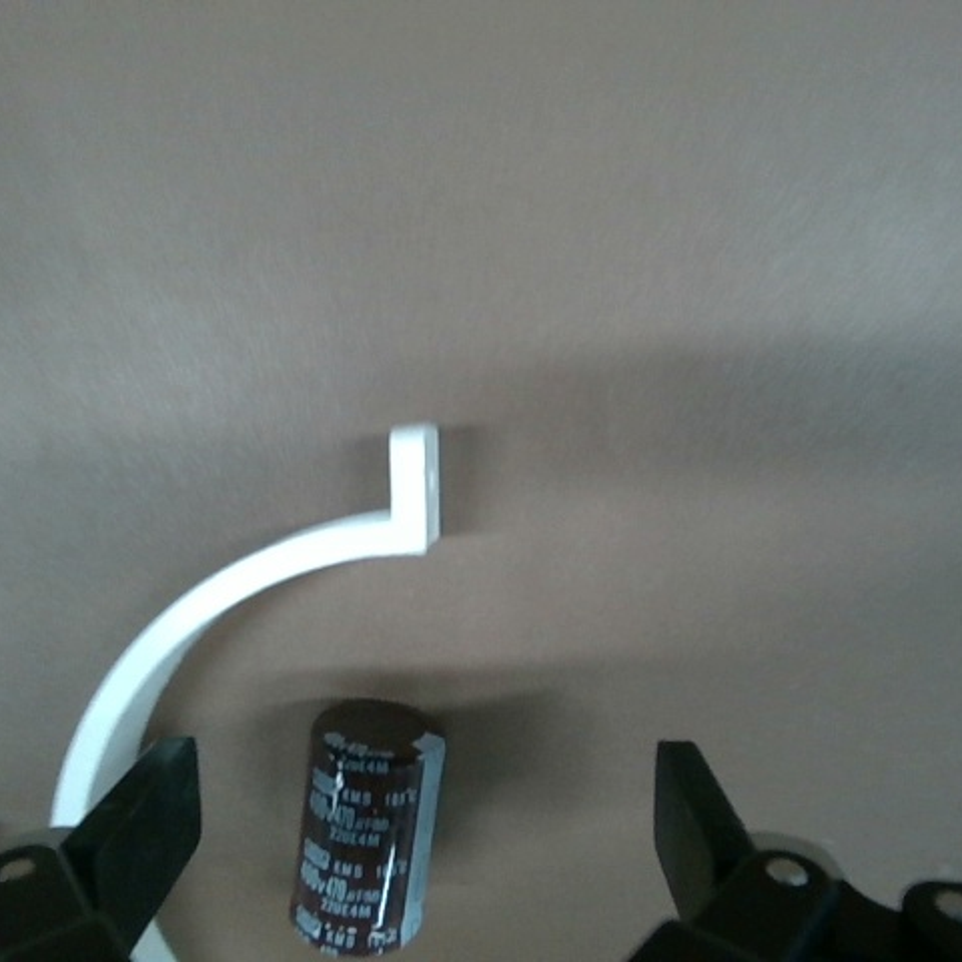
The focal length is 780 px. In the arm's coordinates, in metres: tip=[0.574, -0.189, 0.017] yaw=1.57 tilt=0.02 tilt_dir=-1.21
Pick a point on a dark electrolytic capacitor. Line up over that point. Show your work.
Dark electrolytic capacitor: pixel (367, 822)
Spot straight below the gripper: (426, 783)
Gap right in the image: about -0.013 m
Gap up in the image: about -0.007 m
Image right, in the arm's axes = (cos(yaw), sin(yaw)) = (cos(1.57), sin(1.57)) = (0.001, 1.000)
Image up, in the arm's axes = (-sin(yaw), cos(yaw)) = (-1.000, 0.001)
Move = gap right * image right + gap up * image up = -0.013 * (0.001, 1.000) + (-0.007) * (-1.000, 0.001) = (0.007, -0.013) m
New position = tip + move = (0.574, -0.189) + (0.007, -0.013) = (0.581, -0.202) m
Length of the move = sqrt(0.007^2 + (-0.013)^2) = 0.015 m
Lined up already (within 0.02 m)? 0.015 < 0.02, so yes
